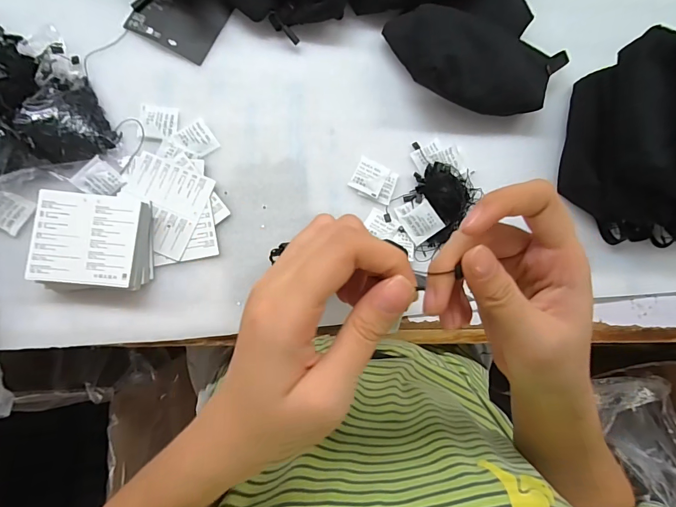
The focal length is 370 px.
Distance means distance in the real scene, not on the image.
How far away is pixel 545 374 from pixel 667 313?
44.2cm

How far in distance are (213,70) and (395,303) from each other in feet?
1.409

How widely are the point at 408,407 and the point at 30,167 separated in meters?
0.460

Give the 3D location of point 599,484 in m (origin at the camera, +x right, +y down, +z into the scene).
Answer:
(0.201, 0.176, 0.275)

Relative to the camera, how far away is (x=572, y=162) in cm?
43.8

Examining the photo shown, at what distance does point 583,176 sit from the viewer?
16.77 inches

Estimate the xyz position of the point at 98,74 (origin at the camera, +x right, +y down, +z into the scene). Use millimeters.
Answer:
(-277, -211, 462)

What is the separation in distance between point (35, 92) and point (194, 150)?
6.33 inches

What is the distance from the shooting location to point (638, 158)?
36.9 centimetres

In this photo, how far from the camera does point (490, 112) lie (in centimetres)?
41.7

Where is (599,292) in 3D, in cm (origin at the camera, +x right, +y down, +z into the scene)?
(34.6, 5.1, 46.3)

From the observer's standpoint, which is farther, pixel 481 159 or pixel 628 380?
pixel 628 380

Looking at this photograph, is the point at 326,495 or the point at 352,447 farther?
the point at 352,447

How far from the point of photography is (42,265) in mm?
416

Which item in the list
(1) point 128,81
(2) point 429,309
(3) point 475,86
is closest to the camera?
(2) point 429,309

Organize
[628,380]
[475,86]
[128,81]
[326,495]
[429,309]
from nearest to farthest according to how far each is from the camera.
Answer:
1. [429,309]
2. [326,495]
3. [475,86]
4. [128,81]
5. [628,380]

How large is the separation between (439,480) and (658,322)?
1.399 feet

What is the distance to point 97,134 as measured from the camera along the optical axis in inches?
17.41

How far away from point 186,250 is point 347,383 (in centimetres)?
34.1

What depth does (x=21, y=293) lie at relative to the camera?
0.439 meters

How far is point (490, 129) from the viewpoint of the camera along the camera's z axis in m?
0.470

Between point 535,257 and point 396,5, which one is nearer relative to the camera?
point 535,257

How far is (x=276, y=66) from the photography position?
46.5cm
